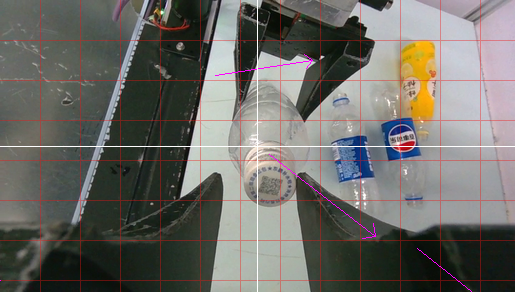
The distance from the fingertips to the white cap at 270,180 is 1.0 cm.
